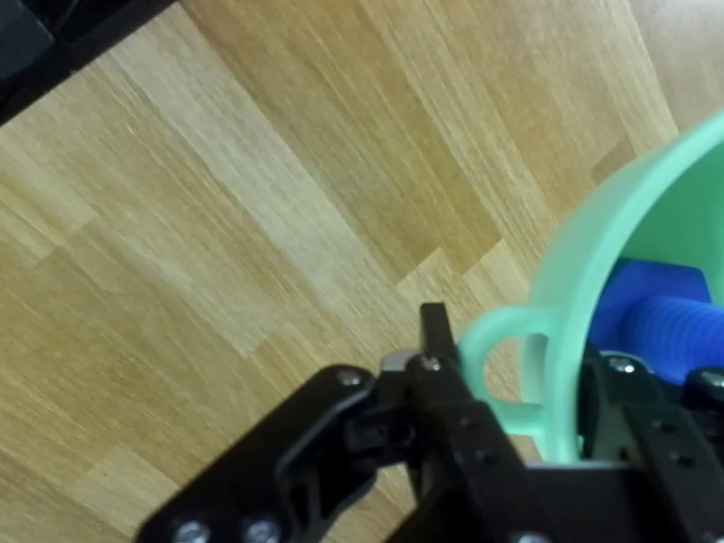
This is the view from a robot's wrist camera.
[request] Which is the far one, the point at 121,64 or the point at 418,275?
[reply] point at 418,275
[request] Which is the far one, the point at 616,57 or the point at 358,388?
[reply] point at 616,57
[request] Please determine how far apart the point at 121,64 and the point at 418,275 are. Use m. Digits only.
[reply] 0.143
